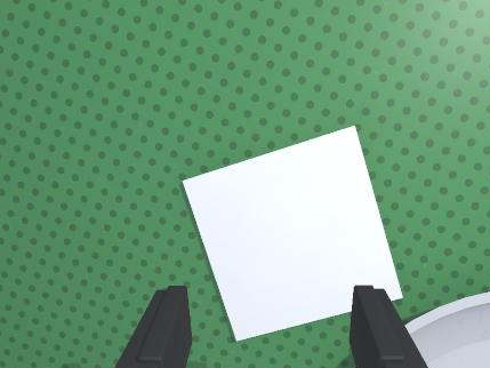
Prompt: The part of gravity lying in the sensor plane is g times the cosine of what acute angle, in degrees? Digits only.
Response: 81

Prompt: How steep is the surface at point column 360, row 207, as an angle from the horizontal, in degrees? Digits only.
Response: 0

